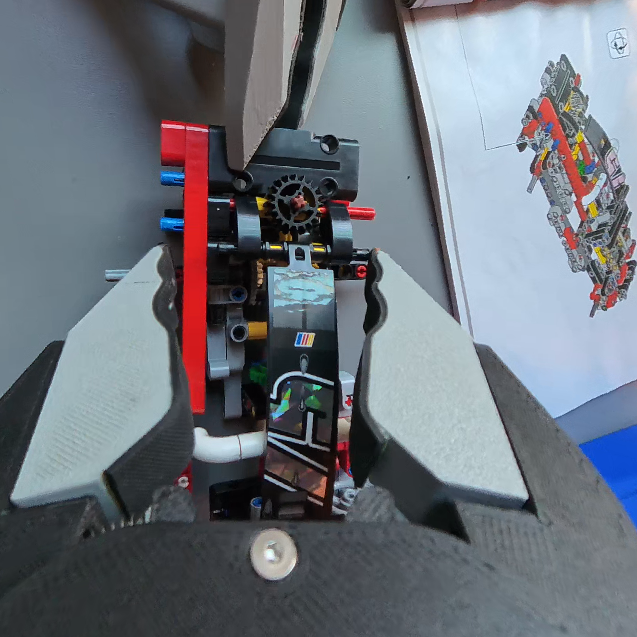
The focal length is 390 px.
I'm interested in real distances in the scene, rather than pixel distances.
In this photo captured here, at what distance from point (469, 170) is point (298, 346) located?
0.158m

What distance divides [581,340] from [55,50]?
1.081 ft

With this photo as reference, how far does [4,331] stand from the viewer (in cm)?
14.5

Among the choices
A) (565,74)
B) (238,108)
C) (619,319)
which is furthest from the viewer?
(619,319)

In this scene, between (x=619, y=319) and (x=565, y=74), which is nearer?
(x=565, y=74)

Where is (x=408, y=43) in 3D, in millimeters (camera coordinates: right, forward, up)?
(44, 195, 143)

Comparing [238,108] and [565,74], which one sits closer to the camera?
[238,108]

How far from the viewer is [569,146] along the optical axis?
0.247 meters

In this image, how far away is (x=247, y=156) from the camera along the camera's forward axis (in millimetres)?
123

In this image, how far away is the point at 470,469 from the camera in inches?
2.76

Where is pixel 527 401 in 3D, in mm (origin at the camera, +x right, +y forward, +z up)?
(40, 84, -16)

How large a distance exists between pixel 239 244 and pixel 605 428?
29.7 cm

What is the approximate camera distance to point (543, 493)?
0.068m

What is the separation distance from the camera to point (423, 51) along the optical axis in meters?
0.199

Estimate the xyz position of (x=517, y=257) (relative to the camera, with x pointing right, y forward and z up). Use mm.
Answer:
(115, 244, 38)

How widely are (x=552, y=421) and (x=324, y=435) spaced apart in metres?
0.070

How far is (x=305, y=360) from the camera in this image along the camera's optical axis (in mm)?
131

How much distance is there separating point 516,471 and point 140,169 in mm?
166

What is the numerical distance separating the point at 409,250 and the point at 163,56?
15.3 centimetres

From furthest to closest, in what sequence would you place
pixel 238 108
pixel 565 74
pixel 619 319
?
pixel 619 319 > pixel 565 74 > pixel 238 108

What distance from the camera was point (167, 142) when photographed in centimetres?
12.1

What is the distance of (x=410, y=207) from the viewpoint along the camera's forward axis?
0.703ft
